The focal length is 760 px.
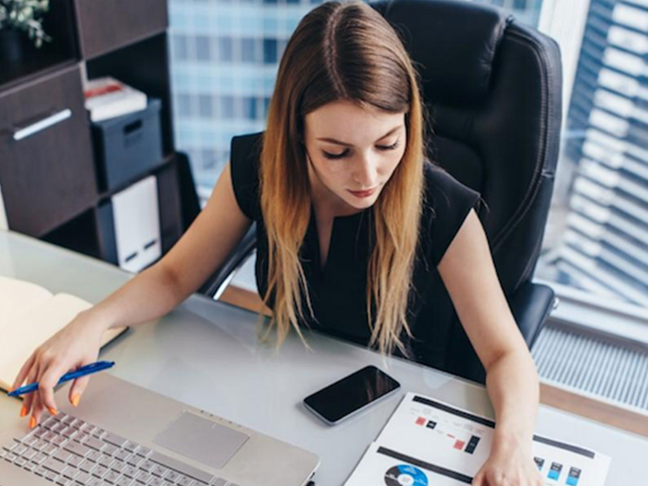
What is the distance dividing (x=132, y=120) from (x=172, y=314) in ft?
3.54

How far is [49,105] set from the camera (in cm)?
187

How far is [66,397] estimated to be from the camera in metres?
1.04

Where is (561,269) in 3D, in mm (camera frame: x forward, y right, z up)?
(2483, 782, -88)

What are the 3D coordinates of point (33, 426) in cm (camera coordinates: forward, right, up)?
(99, -37, -24)

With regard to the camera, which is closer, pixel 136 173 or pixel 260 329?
pixel 260 329

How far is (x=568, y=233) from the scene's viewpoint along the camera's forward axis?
2426mm

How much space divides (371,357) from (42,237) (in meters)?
1.27

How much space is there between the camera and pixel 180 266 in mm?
1236

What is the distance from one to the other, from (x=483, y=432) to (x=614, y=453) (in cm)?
17

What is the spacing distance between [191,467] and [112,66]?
168cm

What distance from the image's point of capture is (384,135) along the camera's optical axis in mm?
1020

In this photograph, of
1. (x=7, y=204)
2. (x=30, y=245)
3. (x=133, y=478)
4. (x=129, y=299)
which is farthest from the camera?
(x=7, y=204)

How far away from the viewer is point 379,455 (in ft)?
3.11

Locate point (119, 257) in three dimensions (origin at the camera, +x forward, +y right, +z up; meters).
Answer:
(2.32, -0.62, -0.04)

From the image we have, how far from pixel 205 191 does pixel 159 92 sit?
0.70 meters

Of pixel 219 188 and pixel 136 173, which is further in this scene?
pixel 136 173

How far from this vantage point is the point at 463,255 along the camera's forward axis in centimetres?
113

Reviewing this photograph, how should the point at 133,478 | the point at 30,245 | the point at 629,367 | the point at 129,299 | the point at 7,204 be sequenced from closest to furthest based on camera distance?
the point at 133,478
the point at 129,299
the point at 30,245
the point at 7,204
the point at 629,367

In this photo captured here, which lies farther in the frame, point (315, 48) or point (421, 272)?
point (421, 272)

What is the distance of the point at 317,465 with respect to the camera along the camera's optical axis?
926 millimetres

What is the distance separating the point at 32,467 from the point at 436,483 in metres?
0.48

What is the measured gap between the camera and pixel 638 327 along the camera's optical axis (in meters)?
2.29
